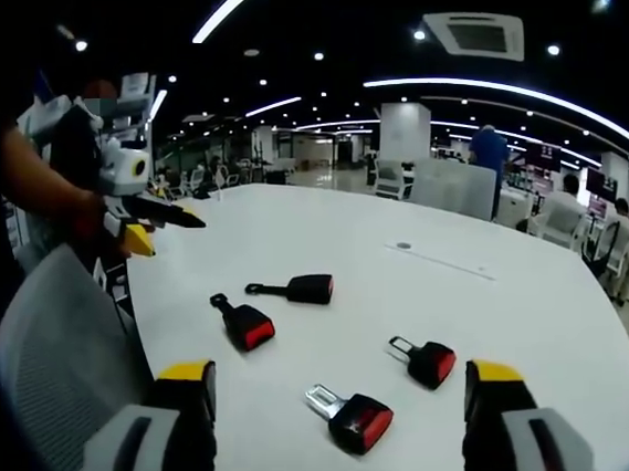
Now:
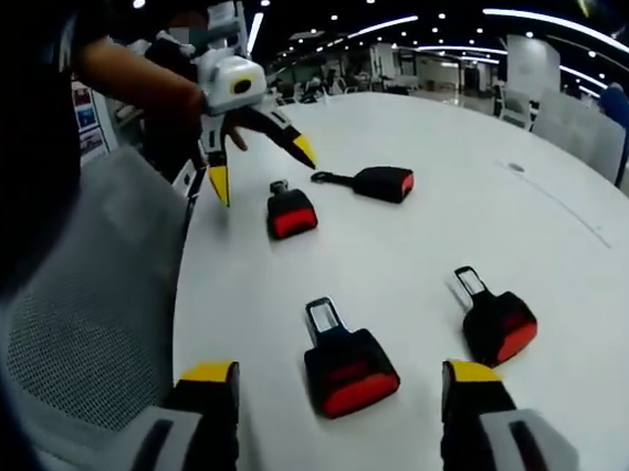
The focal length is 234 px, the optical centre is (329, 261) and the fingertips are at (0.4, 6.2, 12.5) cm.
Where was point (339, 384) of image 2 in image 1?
[362, 428]
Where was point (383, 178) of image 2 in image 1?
[311, 286]
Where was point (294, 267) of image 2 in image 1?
[271, 370]
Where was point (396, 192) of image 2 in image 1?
[324, 296]
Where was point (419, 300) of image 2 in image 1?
[373, 367]
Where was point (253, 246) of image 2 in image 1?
[228, 360]
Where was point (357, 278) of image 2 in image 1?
[324, 366]
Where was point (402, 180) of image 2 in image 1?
[328, 285]
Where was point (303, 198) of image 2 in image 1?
[257, 313]
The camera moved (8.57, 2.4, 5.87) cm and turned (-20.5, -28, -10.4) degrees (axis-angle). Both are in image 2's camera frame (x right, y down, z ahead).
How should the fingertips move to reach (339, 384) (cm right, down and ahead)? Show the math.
In image 1: (362, 428)
Lens distortion: large, but it mostly cancels out here
Without the rotation = (362, 428) rotated by (20.5, 28, 10.4) degrees = (454, 352)
Parallax in x = 454 − 339 = 115 px
Pixels from centre = 454 − 329 = 125 px
Depth = (focal length × move right − pixels from centre × move ahead) / parallax = (234 × 8.57 − 125 × 5.87) / 115 = (2005.38 − 733.75) / 115 = 1271.63 / 115 = 11.1 cm
Right of the camera ≈ 0.5 cm
Down from the camera ≈ 6.4 cm
From the fingertips = (right, down, depth) − fingertips = (0.5, 6.4, 11.1) − (0.4, 6.2, 12.5) = (0.1, 0.2, -1.4) cm
If I closed now, would that point be between the fingertips? yes
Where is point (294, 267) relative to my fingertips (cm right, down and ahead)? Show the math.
In image 1: (271, 370)
Lens distortion: too large to triangulate
Depth by eye ≈ 22.2 cm
Right of the camera = (x − centre x) × depth / focal length = (294 − 329) × 22.2 / 234 = -3.3 cm
Down from the camera = (y − centre y) × depth / focal length = (267 − 261) × 22.2 / 234 = 0.6 cm
From the fingertips = (right, down, depth) − fingertips = (-3.3, 0.6, 22.2) − (0.4, 6.2, 12.5) = (-3.7, -5.6, 9.7) cm
If I closed now, would that point be between the fingertips? no
